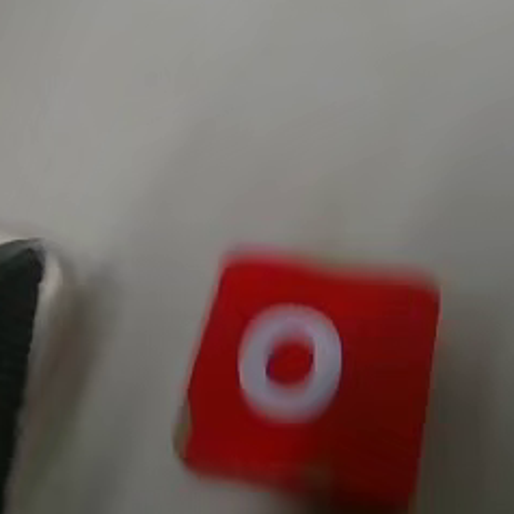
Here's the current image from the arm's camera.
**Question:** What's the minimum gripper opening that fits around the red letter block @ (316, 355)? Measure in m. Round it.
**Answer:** 0.03

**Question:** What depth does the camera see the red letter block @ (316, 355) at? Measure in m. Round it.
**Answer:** 0.11

